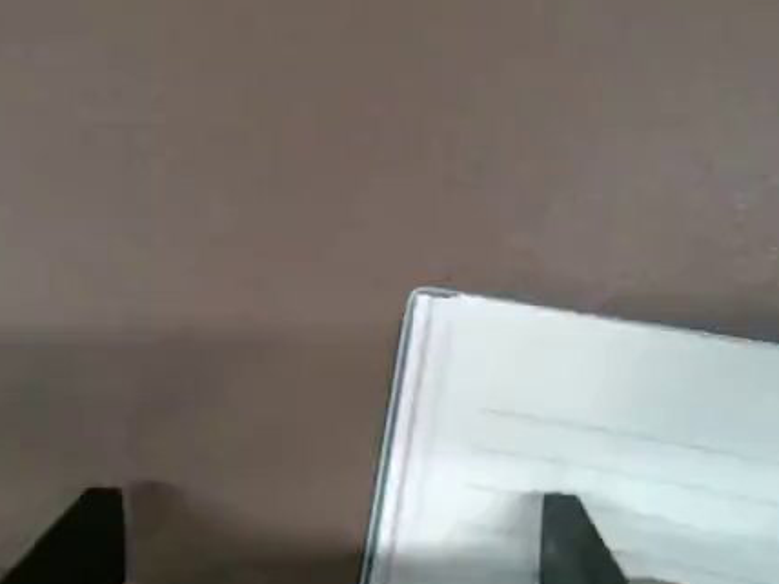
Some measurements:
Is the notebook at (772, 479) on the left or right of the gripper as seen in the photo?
right

